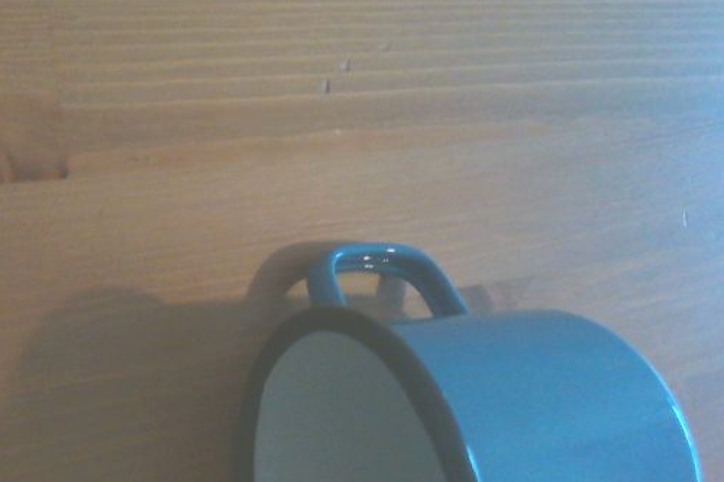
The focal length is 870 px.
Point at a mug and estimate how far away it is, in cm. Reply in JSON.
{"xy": [456, 413], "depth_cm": 17.6}
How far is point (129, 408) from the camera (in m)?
0.23
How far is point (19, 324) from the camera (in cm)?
21.7
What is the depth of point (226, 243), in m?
0.25
